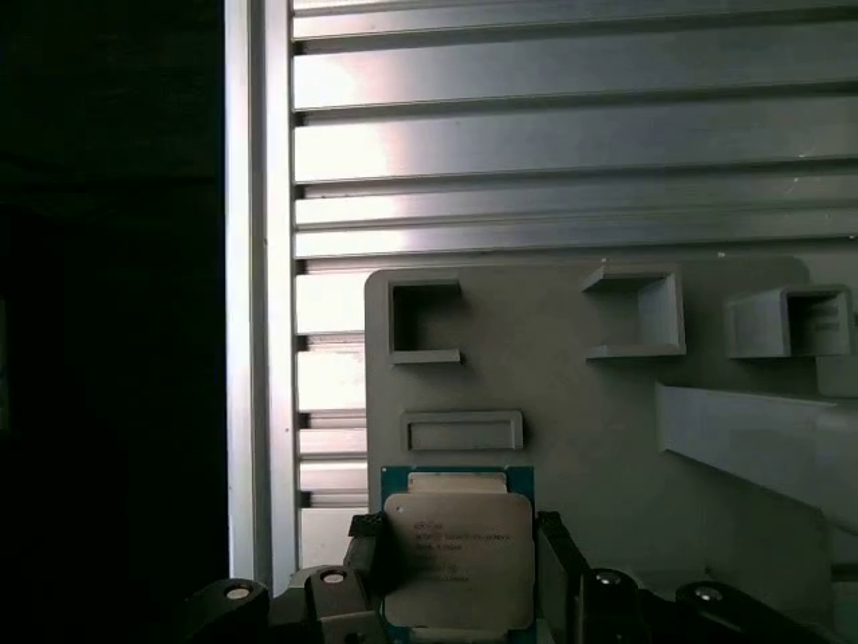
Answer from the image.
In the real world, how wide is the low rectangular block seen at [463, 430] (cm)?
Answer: 1.9 centimetres
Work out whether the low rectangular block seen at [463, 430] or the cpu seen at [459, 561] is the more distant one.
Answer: the low rectangular block
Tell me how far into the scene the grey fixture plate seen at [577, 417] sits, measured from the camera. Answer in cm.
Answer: 25.8 centimetres
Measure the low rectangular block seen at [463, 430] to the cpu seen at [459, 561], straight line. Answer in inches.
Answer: 4.1 inches
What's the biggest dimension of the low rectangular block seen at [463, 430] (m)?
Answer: 0.056 metres
